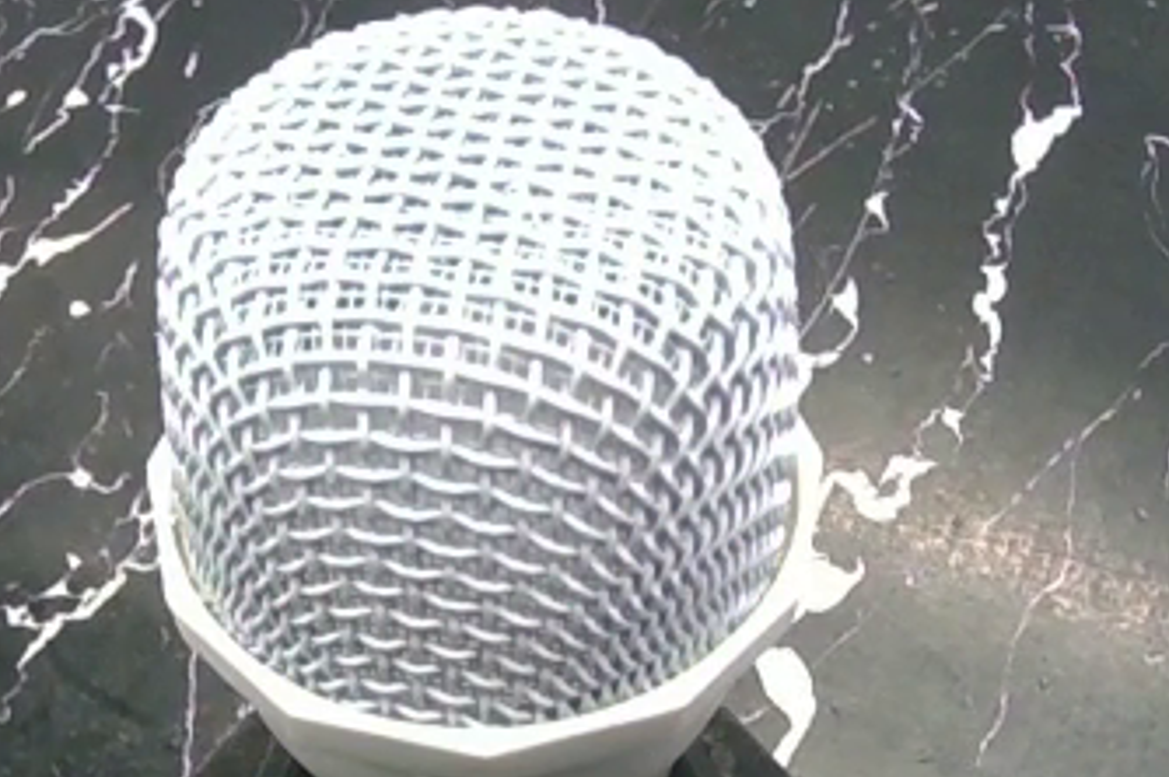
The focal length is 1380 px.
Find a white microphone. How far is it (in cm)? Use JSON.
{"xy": [484, 474], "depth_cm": 8.0}
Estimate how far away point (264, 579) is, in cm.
8.7
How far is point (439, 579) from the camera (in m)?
0.08
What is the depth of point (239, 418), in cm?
8.3
